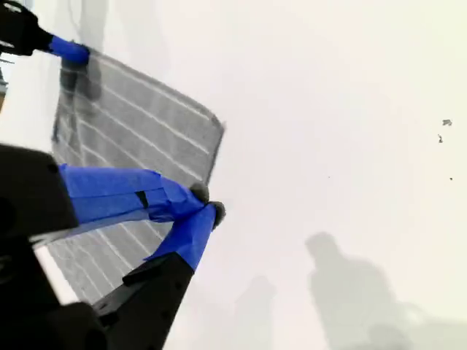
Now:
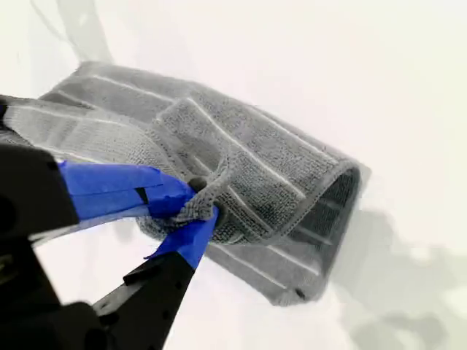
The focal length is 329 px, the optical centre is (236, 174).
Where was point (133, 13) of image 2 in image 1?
[160, 30]
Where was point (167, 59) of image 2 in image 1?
[176, 75]
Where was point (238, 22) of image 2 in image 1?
[233, 61]
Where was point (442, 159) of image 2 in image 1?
[354, 219]
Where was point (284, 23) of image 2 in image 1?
[266, 72]
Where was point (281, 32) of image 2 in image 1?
[262, 79]
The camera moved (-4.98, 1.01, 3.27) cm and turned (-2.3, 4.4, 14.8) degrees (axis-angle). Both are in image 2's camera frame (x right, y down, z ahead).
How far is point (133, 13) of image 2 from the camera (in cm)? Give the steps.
Same point in image 1: (160, 30)
Lens distortion: small
Without the rotation = (160, 30) rotated by (2.3, -4.4, -14.8) degrees = (94, 39)
Shift in x = 94 - 133 = -39 px
Pixels from centre = 94 - 236 = -142 px
Depth = (focal length * move right - pixels from centre * move ahead) / shift = (329 * (-4.98) - (-142) * 3.27) / (-39) = (-1638.42 - (-464.34)) / (-39) = -1174.08 / (-39) = 30.1 cm
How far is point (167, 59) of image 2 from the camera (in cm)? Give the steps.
Same point in image 1: (176, 75)
Lens distortion: small
Without the rotation = (176, 75) rotated by (2.3, -4.4, -14.8) degrees = (123, 81)
Shift in x = 123 - 167 = -44 px
Pixels from centre = 123 - 236 = -113 px
Depth = (focal length * move right - pixels from centre * move ahead) / shift = (329 * (-4.98) - (-113) * 3.27) / (-44) = (-1638.42 - (-369.51)) / (-44) = -1268.91 / (-44) = 28.8 cm
